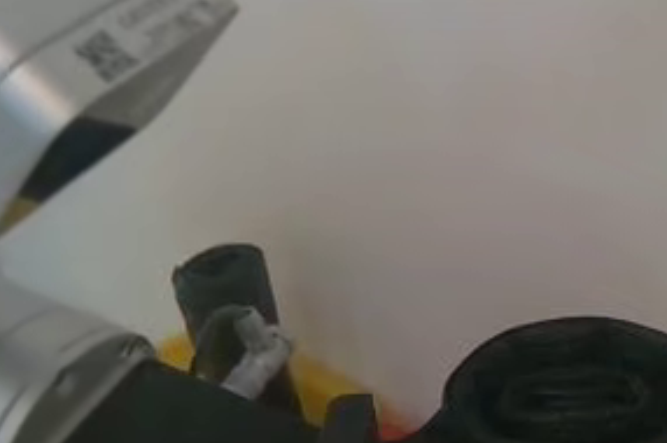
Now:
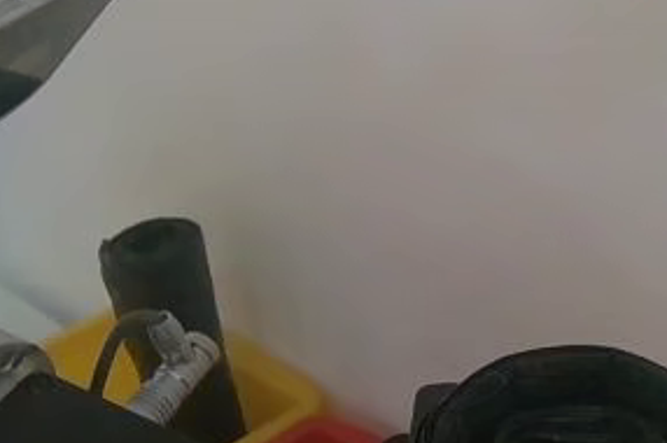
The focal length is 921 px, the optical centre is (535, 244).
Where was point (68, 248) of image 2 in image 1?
[139, 284]
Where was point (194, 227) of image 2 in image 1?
[257, 251]
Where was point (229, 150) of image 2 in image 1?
[285, 179]
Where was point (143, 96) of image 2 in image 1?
[204, 134]
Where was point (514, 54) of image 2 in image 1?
[541, 75]
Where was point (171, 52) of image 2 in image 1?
[229, 92]
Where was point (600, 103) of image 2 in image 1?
[621, 115]
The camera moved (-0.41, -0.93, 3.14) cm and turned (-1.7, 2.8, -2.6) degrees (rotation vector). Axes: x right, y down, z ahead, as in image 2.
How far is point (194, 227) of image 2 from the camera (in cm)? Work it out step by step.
Same point in image 1: (257, 251)
Lens distortion: small
Without the rotation = (257, 251) rotated by (1.7, -2.8, 2.6) degrees = (208, 210)
Disparity in y = 210 - 227 = -17 px
Pixels from centre = 210 - 244 = -34 px
Depth = (focal length * move down - pixels from centre * move ahead) / disparity = (921 * (-0.93) - (-34) * 3.14) / (-17) = (-856.53 - (-106.76)) / (-17) = -749.77 / (-17) = 44.1 cm
